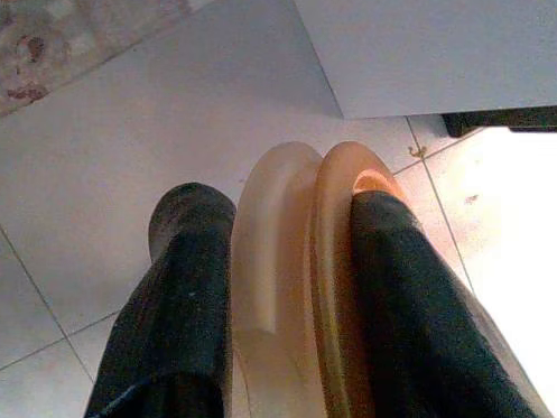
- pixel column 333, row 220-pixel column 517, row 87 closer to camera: Pixel column 333, row 220
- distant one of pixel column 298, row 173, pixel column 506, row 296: Pixel column 506, row 296
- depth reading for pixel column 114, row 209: 61.3 centimeters
